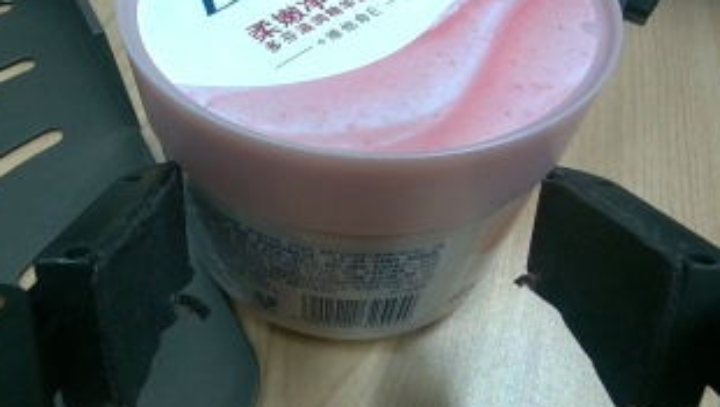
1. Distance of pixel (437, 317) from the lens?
5.2 inches.
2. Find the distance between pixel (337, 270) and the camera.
3.5 inches.
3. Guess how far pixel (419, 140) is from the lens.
2.8 inches.
